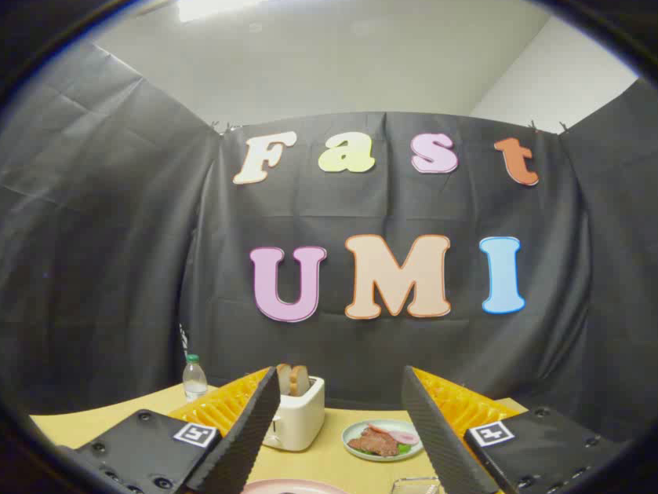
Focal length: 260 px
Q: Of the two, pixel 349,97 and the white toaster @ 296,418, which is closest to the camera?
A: The white toaster @ 296,418
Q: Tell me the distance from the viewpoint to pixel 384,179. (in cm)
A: ~91.3 centimetres
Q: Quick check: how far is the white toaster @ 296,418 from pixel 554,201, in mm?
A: ~1182 millimetres
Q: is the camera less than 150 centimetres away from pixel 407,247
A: Yes
